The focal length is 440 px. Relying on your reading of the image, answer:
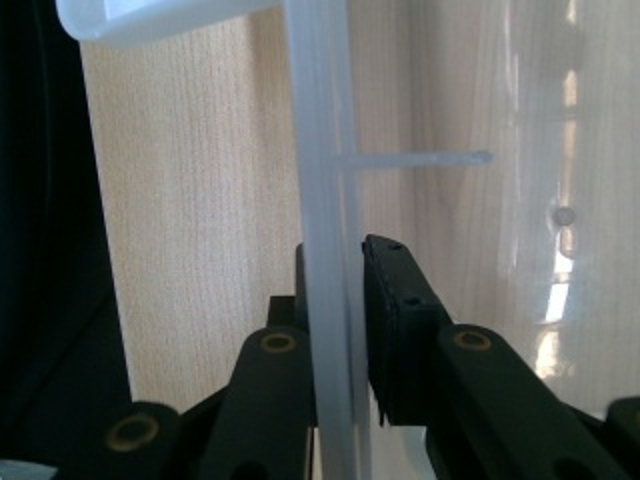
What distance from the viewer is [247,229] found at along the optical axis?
151 millimetres

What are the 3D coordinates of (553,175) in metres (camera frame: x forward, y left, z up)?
(0.142, -0.076, 0.021)

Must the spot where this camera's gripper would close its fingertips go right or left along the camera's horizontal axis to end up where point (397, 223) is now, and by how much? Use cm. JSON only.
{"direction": "right", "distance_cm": 1.9}

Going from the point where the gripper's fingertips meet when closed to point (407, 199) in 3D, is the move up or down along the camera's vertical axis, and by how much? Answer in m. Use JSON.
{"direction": "up", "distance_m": 0.020}

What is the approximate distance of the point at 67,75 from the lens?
0.574ft

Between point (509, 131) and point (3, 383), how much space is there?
0.827ft

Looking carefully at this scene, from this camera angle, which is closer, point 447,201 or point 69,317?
point 447,201

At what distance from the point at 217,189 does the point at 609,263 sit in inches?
5.29

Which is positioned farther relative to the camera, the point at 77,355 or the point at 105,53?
the point at 77,355

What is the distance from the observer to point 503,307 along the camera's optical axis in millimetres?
151

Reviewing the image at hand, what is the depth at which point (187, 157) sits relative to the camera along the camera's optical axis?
0.148 metres

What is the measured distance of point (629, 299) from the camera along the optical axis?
0.148 metres

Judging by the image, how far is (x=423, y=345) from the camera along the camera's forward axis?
0.075 m

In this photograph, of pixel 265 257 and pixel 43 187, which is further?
pixel 43 187

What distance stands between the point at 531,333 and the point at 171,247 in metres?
0.130

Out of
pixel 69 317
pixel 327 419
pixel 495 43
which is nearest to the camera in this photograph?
pixel 327 419

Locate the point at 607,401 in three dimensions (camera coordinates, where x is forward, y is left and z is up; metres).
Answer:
(0.155, -0.102, -0.057)

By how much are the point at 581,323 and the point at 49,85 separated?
0.720ft

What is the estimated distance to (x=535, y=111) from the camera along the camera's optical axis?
13.9 cm

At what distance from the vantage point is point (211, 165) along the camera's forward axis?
0.148 meters

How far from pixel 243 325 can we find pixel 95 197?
0.100 meters

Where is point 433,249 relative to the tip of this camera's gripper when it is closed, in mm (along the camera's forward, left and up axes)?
(36, -32, 3)

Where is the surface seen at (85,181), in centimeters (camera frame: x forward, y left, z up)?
(19.2, 10.5, 2.6)

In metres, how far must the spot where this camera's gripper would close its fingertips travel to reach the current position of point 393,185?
0.045

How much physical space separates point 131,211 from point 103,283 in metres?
0.081

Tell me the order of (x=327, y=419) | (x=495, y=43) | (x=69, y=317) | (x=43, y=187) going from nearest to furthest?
1. (x=327, y=419)
2. (x=495, y=43)
3. (x=43, y=187)
4. (x=69, y=317)

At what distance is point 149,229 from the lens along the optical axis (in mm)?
152
